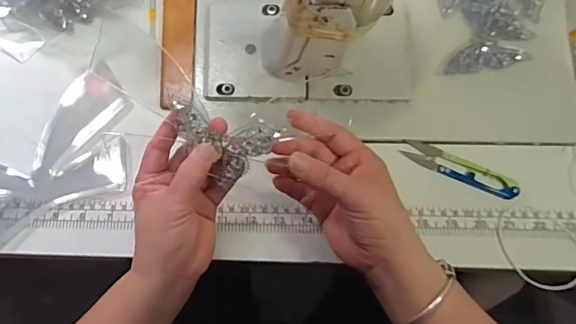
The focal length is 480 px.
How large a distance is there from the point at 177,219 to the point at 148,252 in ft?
0.12

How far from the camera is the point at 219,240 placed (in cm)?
44.3

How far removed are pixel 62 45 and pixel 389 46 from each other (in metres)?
0.34

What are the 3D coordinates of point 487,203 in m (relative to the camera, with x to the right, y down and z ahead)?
(0.177, 0.036, 0.473)

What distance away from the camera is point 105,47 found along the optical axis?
0.48m

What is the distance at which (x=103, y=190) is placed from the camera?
1.448 ft

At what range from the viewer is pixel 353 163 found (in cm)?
39.5

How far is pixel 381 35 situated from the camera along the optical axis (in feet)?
1.60

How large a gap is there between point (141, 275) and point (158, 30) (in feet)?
0.86

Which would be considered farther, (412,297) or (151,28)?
(151,28)

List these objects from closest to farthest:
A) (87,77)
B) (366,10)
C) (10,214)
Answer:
1. (366,10)
2. (10,214)
3. (87,77)

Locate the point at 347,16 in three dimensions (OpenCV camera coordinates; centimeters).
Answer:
(4.1, -10.4, 34.3)

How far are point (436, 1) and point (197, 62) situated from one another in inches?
9.79

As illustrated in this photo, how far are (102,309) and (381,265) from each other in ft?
0.72

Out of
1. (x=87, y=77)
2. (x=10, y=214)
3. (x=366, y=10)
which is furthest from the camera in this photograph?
(x=87, y=77)

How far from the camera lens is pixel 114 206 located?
17.27 inches

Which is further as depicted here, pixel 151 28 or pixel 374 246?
pixel 151 28

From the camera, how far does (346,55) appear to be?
48.0 cm

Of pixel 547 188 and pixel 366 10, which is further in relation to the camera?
pixel 547 188

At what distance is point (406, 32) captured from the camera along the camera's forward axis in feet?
1.63

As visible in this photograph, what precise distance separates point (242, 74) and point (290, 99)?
0.05 meters

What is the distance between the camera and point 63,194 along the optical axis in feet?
1.43

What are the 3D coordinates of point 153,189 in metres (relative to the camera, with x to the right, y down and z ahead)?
(-0.107, 0.022, 0.372)
